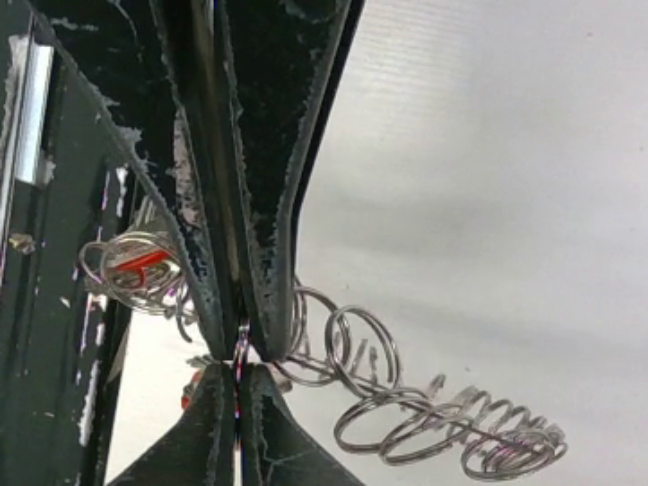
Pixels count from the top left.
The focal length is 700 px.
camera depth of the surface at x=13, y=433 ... 356 mm.
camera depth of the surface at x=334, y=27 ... 89 mm.
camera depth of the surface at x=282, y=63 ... 92 mm.
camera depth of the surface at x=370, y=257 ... 352 mm.
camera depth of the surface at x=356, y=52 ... 347 mm.
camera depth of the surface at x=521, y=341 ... 352 mm.
